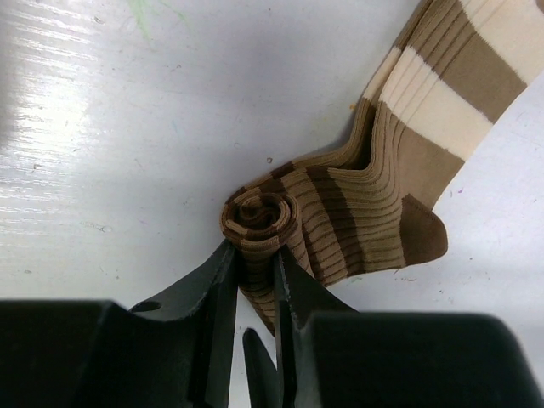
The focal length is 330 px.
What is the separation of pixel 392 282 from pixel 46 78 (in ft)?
0.69

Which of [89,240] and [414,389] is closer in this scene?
[414,389]

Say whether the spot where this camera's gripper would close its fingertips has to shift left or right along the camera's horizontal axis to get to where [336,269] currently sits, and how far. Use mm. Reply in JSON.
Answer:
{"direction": "right", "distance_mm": 40}

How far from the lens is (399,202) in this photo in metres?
0.16

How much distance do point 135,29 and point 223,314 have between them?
94mm

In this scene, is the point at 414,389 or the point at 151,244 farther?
the point at 151,244

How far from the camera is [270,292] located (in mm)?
151

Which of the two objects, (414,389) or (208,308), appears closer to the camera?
(414,389)

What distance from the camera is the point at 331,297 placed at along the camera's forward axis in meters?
0.08

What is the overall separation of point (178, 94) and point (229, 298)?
2.94 inches

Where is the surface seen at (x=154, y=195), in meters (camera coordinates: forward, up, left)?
(0.138, 0.004, 0.048)

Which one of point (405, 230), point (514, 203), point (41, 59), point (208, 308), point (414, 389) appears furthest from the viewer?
point (514, 203)

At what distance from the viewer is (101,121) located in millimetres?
118

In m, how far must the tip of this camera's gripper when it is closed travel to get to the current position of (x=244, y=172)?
0.03

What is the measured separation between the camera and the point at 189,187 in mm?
140

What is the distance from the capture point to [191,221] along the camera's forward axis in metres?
0.15

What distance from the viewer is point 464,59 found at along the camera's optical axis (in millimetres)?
144

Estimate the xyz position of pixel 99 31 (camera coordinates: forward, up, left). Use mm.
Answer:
(104, 56, 54)

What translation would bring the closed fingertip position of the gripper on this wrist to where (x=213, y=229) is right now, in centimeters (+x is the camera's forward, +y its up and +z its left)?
(0.5, 0.7, 2.1)

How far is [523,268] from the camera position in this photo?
260 mm

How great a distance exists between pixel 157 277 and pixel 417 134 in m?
0.14

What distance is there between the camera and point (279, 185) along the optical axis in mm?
148

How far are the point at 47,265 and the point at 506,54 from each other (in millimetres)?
222

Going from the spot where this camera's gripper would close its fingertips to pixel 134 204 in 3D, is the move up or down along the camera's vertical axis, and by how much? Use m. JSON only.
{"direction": "up", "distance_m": 0.018}

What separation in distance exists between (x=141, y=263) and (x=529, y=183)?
23.4 cm

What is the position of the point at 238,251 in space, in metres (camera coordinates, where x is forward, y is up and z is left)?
(0.132, -0.018, 0.013)

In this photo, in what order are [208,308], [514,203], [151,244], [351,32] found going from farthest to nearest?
1. [514,203]
2. [151,244]
3. [351,32]
4. [208,308]
